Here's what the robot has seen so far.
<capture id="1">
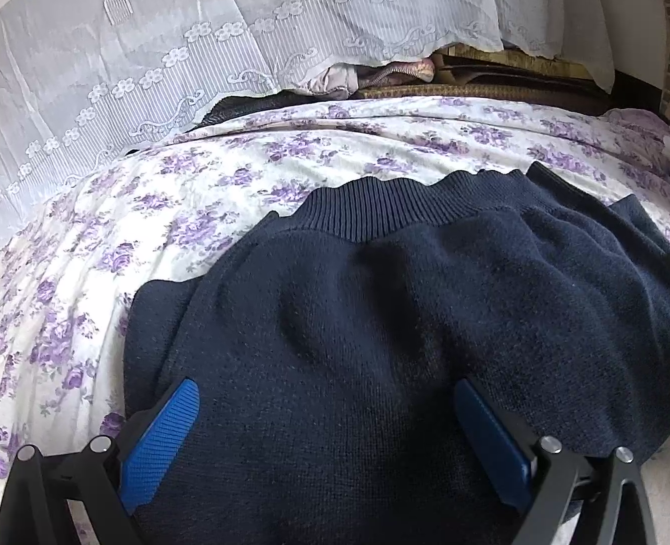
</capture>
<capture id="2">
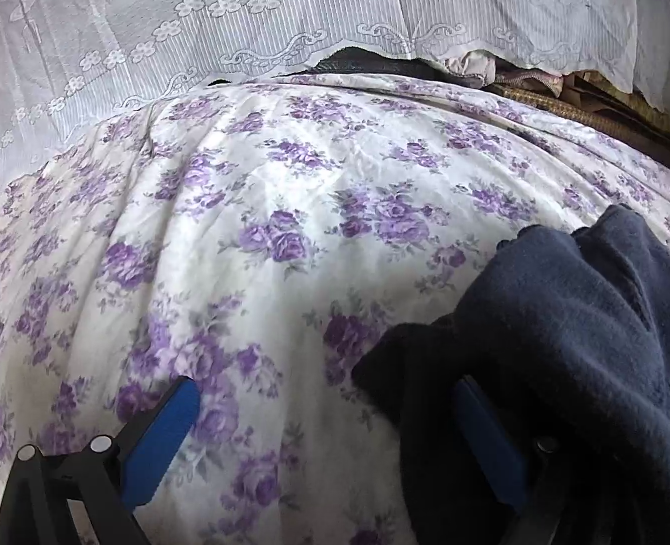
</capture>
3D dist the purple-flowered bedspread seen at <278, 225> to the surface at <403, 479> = 139 mm.
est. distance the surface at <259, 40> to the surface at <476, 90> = 336 mm.
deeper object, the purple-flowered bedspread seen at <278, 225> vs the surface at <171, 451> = The purple-flowered bedspread seen at <278, 225>.
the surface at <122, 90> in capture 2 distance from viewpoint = 390 mm.
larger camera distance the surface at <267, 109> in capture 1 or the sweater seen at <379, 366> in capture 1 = The surface at <267, 109> in capture 1.
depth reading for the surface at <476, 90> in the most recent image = 309 mm.
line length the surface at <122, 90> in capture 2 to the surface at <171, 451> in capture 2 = 606 mm.
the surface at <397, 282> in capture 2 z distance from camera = 156 mm.
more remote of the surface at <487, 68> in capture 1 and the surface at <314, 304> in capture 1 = The surface at <487, 68> in capture 1.
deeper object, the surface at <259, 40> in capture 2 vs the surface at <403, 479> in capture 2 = The surface at <259, 40> in capture 2.
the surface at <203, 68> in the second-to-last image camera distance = 445 mm.
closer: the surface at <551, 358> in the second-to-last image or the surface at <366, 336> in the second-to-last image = The surface at <551, 358> in the second-to-last image.
